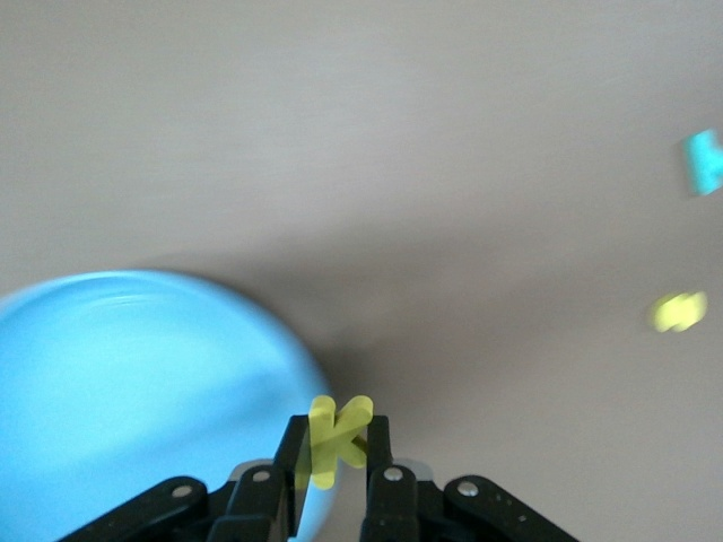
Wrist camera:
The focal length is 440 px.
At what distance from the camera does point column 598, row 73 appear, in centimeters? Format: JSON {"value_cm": 23.9}
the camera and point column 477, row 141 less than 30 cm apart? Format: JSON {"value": true}
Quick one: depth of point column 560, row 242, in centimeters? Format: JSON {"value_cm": 25.3}
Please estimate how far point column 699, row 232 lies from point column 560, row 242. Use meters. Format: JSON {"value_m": 0.089}
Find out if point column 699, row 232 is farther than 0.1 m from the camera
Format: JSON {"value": true}
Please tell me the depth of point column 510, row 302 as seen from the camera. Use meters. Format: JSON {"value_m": 0.255}
